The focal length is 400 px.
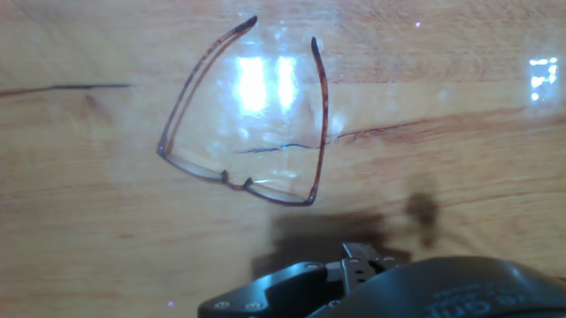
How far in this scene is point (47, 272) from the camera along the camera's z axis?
13.57 inches

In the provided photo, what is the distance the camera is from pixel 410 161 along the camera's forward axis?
13.63 inches

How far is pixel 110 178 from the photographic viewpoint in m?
0.342

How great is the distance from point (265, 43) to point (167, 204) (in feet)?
0.528

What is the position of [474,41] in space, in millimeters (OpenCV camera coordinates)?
(158, -102, 342)

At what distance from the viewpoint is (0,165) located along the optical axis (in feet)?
1.114

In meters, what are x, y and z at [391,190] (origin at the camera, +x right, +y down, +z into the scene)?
(0.089, 0.026, 0.347)

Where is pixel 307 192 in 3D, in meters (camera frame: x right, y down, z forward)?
(0.016, 0.027, 0.346)

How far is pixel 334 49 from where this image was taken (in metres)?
0.340

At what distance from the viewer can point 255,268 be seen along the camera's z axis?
1.142ft

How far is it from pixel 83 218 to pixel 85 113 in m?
0.090

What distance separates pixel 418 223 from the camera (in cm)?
34.9

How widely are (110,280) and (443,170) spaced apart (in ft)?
0.991

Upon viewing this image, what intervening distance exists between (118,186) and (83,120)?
0.207 ft

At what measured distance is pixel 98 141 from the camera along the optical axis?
13.39 inches

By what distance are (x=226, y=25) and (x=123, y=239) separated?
203 mm

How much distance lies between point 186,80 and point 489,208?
28.3 centimetres

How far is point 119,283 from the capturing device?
13.64 inches
